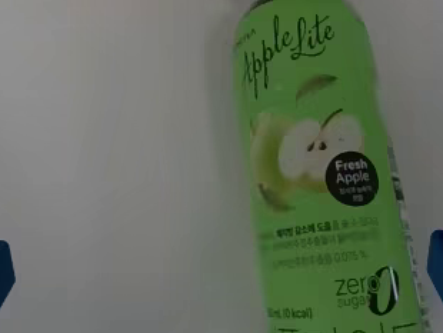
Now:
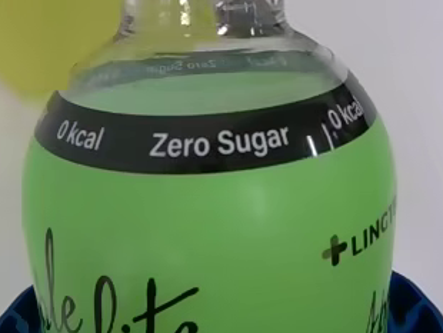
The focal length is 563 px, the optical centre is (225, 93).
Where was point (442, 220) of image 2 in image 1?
out of view
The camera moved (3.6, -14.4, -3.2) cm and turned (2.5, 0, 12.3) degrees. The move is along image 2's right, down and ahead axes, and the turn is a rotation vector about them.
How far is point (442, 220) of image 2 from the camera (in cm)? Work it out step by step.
Same point in image 1: out of view, so can't triangulate
Estimated depth ≈ 35.4 cm
